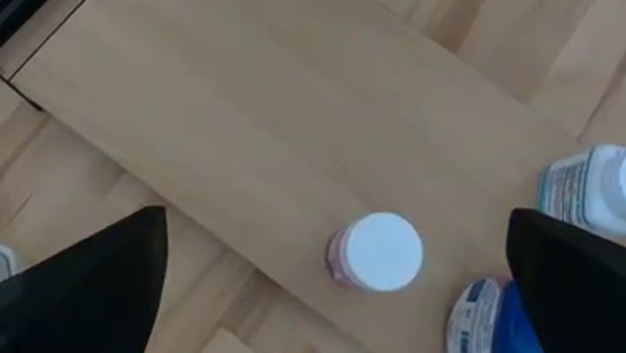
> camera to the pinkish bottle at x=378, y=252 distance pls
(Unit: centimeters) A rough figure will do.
about 27 centimeters
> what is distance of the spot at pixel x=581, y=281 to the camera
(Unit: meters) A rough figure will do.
about 0.09 meters
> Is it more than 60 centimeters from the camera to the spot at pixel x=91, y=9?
no
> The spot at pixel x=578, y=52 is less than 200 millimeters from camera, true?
no
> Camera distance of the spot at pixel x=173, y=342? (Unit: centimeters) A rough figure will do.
about 37 centimeters
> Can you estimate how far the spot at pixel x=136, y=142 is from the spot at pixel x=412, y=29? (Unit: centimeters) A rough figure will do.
about 20 centimeters
